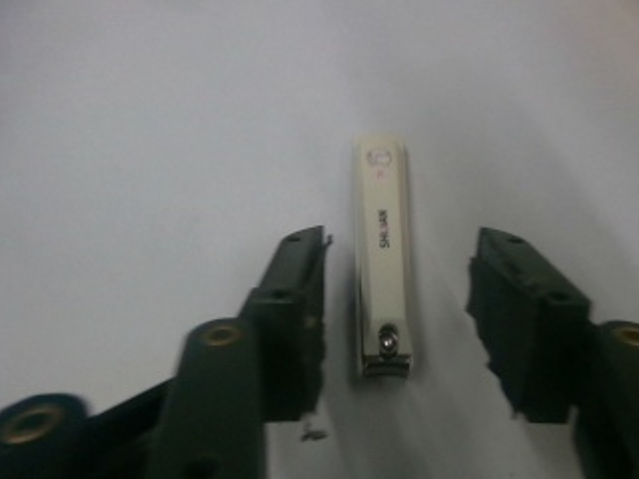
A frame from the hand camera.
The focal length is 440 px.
**How wide is the nail clipper from the gripper's point of view?**
0.5 inches

**Checking: how far is the nail clipper from my camera right now?**
4.3 inches

